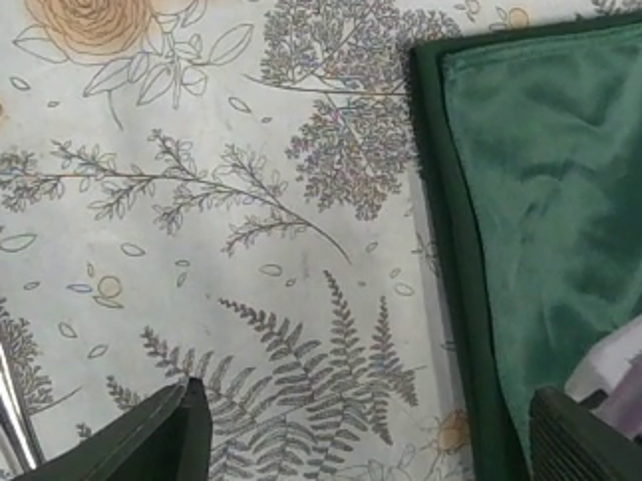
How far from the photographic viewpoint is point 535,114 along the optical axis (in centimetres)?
36.5

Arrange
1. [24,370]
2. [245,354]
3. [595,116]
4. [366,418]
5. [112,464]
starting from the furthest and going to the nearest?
[595,116], [366,418], [245,354], [24,370], [112,464]

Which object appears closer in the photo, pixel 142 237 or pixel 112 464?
pixel 112 464

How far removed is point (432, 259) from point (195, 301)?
102 millimetres

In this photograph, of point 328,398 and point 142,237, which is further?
point 328,398

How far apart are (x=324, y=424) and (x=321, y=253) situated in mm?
66

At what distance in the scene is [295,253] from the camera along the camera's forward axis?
12.47 inches

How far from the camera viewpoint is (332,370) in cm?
32.8

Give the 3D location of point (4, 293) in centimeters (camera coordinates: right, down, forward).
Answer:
(-9.7, 1.7, 26.9)

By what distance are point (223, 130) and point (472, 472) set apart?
0.183 m

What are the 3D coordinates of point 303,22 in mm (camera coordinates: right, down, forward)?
(-6, -78, 313)

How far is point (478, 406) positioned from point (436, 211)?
0.082 metres

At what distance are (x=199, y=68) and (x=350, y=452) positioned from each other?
0.156 metres

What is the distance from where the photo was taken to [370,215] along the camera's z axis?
33.2 cm

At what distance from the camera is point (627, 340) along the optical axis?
0.202m

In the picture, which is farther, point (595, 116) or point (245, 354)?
point (595, 116)

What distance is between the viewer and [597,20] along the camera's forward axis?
0.380 meters

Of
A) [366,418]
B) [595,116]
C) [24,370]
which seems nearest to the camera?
[24,370]

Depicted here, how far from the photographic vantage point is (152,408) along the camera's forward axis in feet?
0.431

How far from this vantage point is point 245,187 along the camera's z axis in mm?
306

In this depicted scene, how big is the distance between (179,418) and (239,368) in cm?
18.3

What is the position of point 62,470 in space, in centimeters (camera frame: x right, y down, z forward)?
(-3.1, 2.8, 10.3)

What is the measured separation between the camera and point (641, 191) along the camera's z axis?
0.391 m
